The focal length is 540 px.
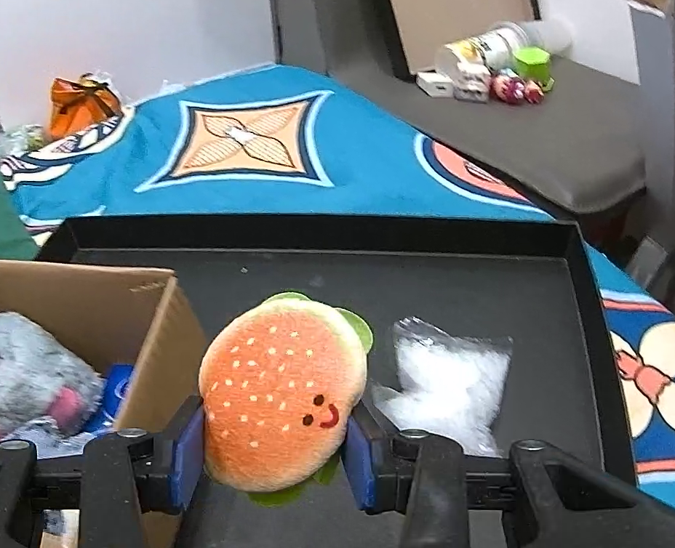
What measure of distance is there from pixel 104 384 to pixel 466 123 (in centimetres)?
53.6

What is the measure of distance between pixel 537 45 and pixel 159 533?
2.765 feet

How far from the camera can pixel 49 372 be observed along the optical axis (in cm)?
25.6

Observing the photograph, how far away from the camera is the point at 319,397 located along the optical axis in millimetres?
126

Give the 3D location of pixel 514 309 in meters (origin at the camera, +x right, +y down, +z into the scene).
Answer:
(0.125, 0.024, 0.367)

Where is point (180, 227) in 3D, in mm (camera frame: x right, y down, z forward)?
(-125, -37, 422)

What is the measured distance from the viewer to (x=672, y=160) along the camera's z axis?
1.554ft

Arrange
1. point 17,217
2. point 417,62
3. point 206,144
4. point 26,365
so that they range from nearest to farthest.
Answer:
1. point 26,365
2. point 17,217
3. point 206,144
4. point 417,62

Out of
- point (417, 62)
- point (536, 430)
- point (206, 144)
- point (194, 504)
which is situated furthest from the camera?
point (417, 62)

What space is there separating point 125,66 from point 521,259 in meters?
1.447

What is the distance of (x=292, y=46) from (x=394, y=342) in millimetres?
1588

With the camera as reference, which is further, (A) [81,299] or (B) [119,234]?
(B) [119,234]

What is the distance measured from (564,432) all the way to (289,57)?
5.489 feet

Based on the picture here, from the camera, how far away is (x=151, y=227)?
42.4cm

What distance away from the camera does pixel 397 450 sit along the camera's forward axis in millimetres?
99

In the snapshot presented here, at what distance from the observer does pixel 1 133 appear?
1351 millimetres

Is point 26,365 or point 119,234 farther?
point 119,234

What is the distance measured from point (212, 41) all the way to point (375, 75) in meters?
1.036

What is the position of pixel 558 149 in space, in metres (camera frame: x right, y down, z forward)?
(0.266, -0.147, 0.600)

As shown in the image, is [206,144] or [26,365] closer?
[26,365]

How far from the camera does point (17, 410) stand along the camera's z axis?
240mm

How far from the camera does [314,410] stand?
125 mm

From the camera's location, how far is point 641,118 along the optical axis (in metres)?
0.669
